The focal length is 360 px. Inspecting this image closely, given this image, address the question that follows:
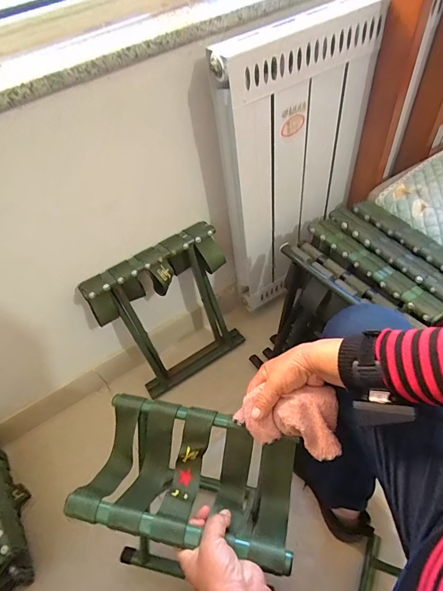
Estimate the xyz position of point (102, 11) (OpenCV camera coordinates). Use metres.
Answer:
(-0.189, -0.450, 0.567)

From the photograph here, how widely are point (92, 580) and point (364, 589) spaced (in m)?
0.591

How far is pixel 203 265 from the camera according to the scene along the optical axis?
0.807 m

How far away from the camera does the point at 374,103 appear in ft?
2.949

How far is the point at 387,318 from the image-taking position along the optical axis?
20.48 inches

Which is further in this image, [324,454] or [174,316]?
[174,316]

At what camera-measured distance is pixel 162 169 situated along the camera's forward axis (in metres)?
0.694

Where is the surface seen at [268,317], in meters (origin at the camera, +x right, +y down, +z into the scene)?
(0.137, 0.063, 1.037)

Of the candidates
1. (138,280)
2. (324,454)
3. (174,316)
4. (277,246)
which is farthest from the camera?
(174,316)

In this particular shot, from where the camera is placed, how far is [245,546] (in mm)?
436

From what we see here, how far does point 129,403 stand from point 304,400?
0.276 meters

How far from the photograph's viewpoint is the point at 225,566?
0.388 meters

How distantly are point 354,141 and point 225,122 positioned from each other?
0.351m

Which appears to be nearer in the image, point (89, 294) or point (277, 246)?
point (89, 294)

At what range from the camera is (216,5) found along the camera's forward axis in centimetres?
61.0

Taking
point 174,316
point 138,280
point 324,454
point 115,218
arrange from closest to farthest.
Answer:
1. point 324,454
2. point 115,218
3. point 138,280
4. point 174,316

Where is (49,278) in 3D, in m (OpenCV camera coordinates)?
(-0.345, -0.034, 0.717)

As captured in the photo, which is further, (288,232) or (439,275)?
(288,232)

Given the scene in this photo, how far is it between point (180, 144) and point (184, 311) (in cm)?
45.3

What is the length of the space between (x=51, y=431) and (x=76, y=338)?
0.274 metres

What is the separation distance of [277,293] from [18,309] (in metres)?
0.642

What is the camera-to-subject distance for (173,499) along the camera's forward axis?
493 millimetres

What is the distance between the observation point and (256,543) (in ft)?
1.426
